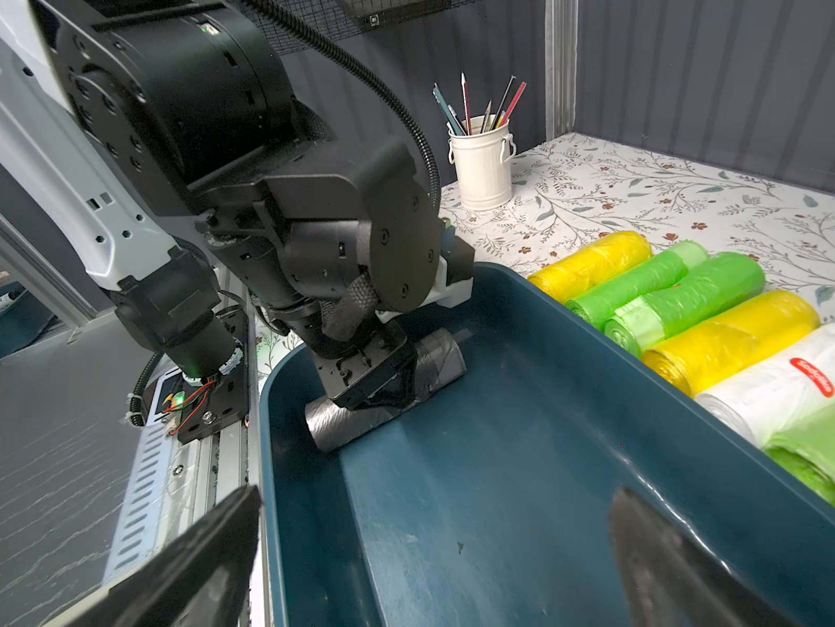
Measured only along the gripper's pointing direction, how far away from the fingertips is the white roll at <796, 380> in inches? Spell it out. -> Five inches.
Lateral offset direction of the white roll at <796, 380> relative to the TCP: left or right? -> Right.
